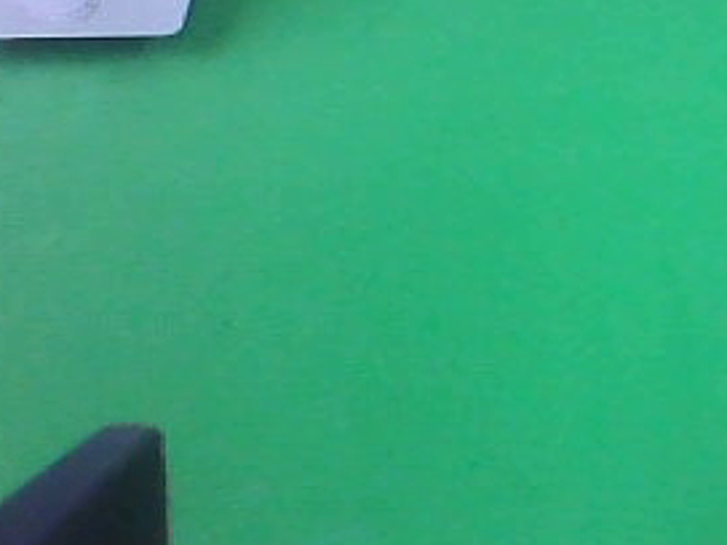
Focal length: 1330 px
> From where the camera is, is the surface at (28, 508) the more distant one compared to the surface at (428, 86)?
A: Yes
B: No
B
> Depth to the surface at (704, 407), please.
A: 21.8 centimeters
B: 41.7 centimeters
B
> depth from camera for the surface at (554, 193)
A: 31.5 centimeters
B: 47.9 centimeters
B
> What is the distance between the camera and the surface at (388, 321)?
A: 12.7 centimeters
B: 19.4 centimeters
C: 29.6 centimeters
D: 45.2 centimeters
D
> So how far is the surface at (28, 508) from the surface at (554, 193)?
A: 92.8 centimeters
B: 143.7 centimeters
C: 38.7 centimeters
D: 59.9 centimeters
C
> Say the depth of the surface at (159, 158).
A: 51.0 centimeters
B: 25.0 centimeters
A
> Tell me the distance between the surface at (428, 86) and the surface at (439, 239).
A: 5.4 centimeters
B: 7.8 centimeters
B
